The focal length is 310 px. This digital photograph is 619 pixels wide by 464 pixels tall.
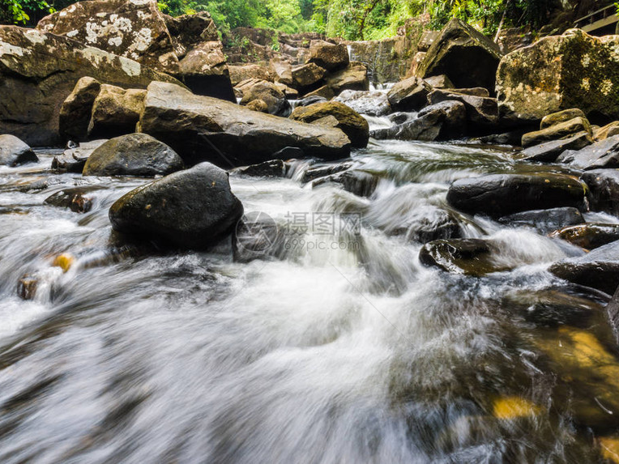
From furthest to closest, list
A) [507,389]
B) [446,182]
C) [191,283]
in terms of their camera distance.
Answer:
[446,182] > [191,283] > [507,389]

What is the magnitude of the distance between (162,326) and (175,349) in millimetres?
255

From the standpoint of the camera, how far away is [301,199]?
4.52 meters

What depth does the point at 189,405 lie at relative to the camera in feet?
5.22

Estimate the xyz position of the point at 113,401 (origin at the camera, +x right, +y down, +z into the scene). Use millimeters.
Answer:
(-1013, 875, 1575)

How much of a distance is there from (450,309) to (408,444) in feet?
3.93

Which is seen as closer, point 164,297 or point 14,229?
point 164,297

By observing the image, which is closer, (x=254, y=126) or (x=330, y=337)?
(x=330, y=337)

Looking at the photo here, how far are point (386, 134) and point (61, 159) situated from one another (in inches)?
286

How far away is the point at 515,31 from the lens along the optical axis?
13.0 meters

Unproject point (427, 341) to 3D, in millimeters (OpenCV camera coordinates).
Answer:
(754, 702, 2028)

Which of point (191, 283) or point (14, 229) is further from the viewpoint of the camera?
point (14, 229)

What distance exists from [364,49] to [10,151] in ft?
57.6

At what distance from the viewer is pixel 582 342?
1.78m

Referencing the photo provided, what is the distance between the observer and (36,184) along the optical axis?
14.6 ft

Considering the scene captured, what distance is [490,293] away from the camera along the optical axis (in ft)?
7.97

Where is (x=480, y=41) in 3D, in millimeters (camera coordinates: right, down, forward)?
(5289, -5895, 9832)

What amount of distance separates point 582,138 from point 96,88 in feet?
31.3

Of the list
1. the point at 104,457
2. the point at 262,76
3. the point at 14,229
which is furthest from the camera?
the point at 262,76

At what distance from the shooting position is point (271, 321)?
2.27 m

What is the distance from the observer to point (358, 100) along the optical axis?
38.8 ft

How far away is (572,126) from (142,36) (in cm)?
1083

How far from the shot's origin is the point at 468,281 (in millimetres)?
2586
